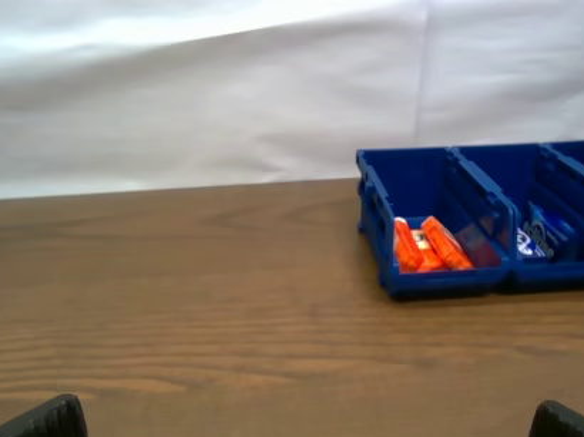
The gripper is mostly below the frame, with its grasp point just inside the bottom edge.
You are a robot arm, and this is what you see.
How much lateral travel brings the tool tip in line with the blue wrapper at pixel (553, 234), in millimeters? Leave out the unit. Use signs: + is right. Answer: 209
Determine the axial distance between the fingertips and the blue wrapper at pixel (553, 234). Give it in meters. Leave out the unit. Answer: 0.321
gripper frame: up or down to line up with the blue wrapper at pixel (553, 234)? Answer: down
